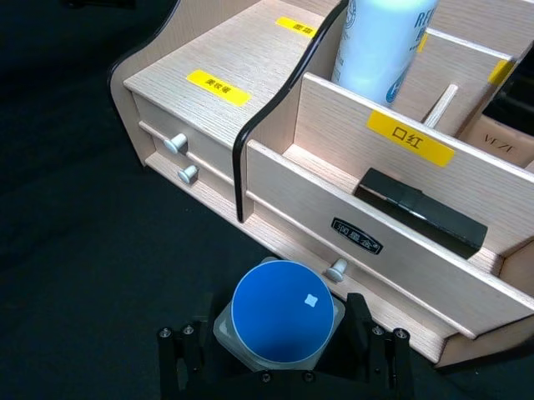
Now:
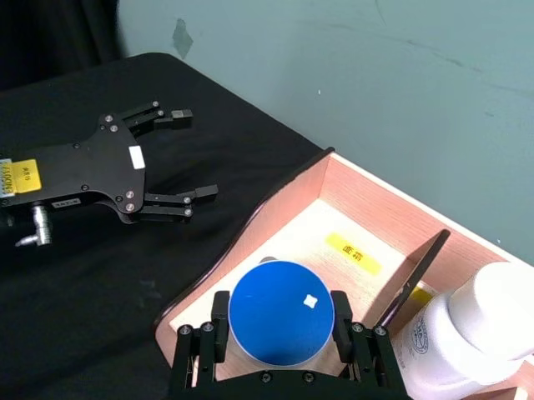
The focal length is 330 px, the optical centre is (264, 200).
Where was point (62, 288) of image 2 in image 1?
[24, 119]
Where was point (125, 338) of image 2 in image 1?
[93, 149]
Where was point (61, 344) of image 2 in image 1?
[30, 158]
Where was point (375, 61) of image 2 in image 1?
out of view
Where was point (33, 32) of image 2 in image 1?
out of view
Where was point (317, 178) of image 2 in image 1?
out of view
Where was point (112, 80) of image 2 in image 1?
out of view
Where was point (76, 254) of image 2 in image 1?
[34, 93]
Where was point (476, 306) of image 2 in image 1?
out of view
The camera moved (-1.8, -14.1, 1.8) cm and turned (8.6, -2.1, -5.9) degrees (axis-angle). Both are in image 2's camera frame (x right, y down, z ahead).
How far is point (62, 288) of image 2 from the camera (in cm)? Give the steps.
Same point in image 1: (24, 119)
Lens distortion: small
Without the rotation = (24, 119) rotated by (-8.6, 2.1, 5.9) degrees = (55, 149)
Parallax in y = 149 − 288 = -139 px
Pixels from centre = 149 − 200 = -51 px
Depth = (focal length × move down − pixels from centre × move ahead) / parallax = (330 × (-14.1) − (-51) × 1.8) / (-139) = (-4653 − (-91.8)) / (-139) = -4561.2 / (-139) = 32.8 cm
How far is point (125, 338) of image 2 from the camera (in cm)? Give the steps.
Same point in image 1: (93, 149)
Lens distortion: small
Without the rotation = (93, 149) rotated by (-8.6, 2.1, 5.9) degrees = (114, 183)
Parallax in y = 183 − 338 = -155 px
Pixels from centre = 183 − 200 = -17 px
Depth = (focal length × move down − pixels from centre × move ahead) / parallax = (330 × (-14.1) − (-17) × 1.8) / (-155) = (-4653 − (-30.6)) / (-155) = -4622.4 / (-155) = 29.8 cm
